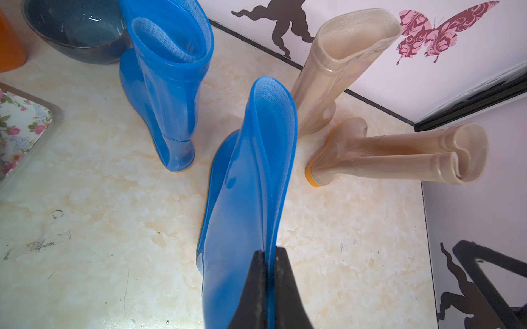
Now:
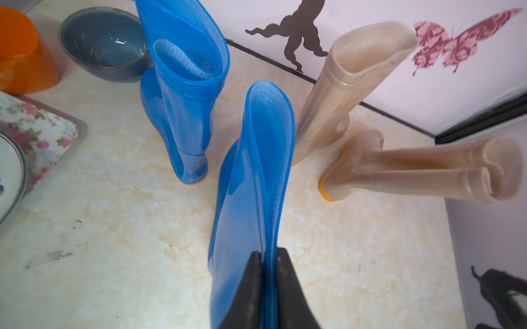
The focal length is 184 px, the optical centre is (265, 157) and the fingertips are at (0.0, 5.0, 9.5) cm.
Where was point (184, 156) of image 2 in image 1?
[170, 143]
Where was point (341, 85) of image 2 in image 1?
[327, 71]
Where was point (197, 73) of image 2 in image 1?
[180, 56]
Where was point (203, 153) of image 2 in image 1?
[189, 139]
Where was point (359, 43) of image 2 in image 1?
[345, 30]
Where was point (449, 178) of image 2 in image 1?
[423, 162]
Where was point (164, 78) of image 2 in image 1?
[145, 60]
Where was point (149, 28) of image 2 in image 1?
[127, 5]
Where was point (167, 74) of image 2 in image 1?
[148, 56]
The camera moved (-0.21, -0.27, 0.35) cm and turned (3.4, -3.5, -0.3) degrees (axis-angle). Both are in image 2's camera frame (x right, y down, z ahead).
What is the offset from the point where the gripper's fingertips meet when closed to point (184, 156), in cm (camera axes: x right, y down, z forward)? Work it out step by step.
Same point in image 1: (170, 143)
Lens distortion: small
Without the rotation = (170, 143) rotated by (-3.4, 3.5, 0.3) degrees = (184, 154)
Parallax in y = 154 - 156 = -2 px, too small to triangulate
Depth ~ 24.1 cm
Right of the camera = (x - centre x) * depth / focal length = (184 - 265) * 24.1 / 184 = -10.6 cm
Down from the camera = (y - centre y) * depth / focal length = (156 - 157) * 24.1 / 184 = -0.1 cm
Offset = (right, down, depth) - fingertips = (-10.6, -0.1, 24.1) - (0.0, 5.0, 9.5) = (-10.6, -5.1, 14.6) cm
Between the fingers? no
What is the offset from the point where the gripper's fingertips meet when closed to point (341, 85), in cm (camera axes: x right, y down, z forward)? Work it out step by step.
Same point in image 1: (327, 71)
Lens distortion: small
Without the rotation = (327, 71) rotated by (-3.4, 3.5, 0.3) degrees = (338, 83)
Parallax in x = 338 - 341 = -3 px, too small to triangulate
Depth ~ 18.8 cm
Right of the camera ~ 7.8 cm
Down from the camera ~ -6.9 cm
Offset = (right, down, depth) - fingertips = (7.8, -6.9, 18.8) - (0.0, 5.0, 9.5) = (7.8, -11.9, 9.3) cm
Between the fingers? no
